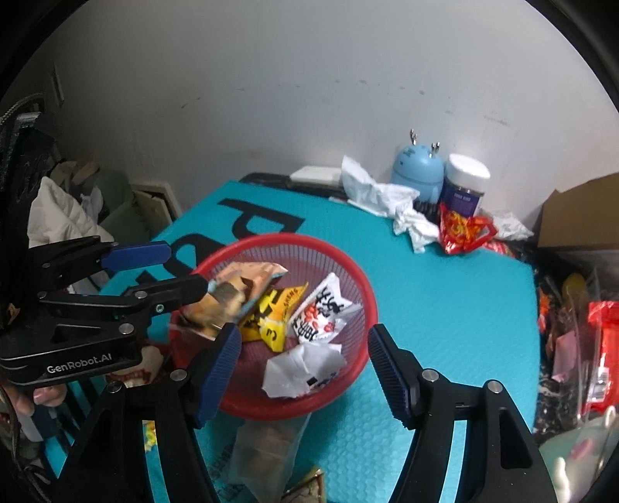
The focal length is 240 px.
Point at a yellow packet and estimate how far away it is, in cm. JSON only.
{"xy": [265, 324], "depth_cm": 19.7}
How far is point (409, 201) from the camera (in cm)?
30.3
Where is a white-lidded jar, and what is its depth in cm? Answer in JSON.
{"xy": [467, 177], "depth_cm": 26.4}
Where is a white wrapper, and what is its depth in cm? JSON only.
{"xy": [321, 317], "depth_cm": 20.5}
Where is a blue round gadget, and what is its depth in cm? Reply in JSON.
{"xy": [418, 166], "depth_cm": 29.1}
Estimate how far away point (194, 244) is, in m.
0.338
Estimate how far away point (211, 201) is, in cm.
41.5
